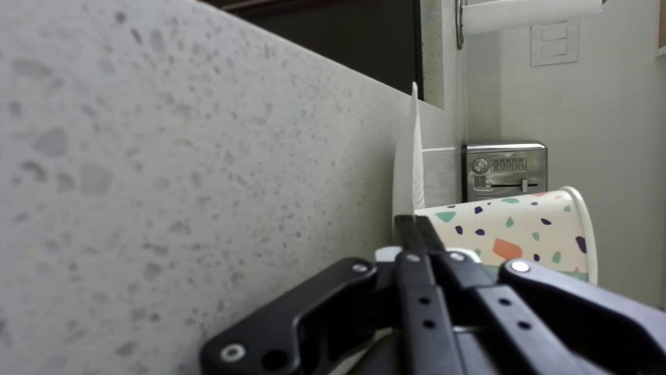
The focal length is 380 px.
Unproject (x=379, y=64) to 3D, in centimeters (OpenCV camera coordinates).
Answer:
(7.5, -21.7, 66.3)

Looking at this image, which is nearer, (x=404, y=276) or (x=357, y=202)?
(x=404, y=276)

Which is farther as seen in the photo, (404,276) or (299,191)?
(299,191)

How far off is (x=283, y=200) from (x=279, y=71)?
0.145ft

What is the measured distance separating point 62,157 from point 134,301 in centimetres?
3.1

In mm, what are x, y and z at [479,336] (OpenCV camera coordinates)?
(34, 35, 91)

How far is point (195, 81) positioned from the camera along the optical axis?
3.63 inches

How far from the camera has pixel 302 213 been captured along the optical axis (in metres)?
0.144

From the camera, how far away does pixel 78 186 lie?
65mm

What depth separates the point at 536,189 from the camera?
0.899 meters

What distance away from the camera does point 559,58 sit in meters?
1.099

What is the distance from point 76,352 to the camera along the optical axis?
6.5cm

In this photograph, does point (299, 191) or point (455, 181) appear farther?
point (455, 181)

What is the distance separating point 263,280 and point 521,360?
0.240 ft

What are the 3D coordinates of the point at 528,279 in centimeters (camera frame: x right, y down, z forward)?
(5.7, 2.7, 11.2)

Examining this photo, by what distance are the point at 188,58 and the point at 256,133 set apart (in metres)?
0.031

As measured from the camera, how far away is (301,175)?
144 millimetres

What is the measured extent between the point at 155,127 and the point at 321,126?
0.087 metres

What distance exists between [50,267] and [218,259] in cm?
4.1

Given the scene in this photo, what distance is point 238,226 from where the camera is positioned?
0.351 feet

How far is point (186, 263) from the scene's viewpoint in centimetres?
8.8

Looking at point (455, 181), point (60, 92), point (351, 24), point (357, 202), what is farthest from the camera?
point (455, 181)

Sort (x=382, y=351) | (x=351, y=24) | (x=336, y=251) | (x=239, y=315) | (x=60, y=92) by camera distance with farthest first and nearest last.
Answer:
(x=351, y=24) > (x=336, y=251) > (x=239, y=315) > (x=382, y=351) > (x=60, y=92)
